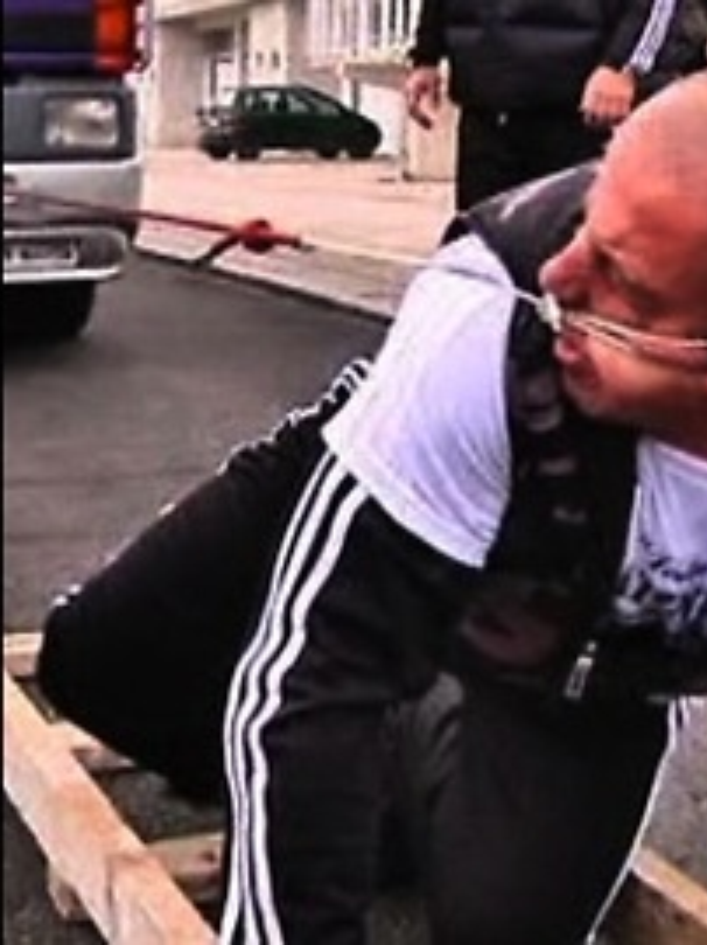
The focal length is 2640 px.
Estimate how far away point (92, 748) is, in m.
3.479
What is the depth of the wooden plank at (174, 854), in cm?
316.2
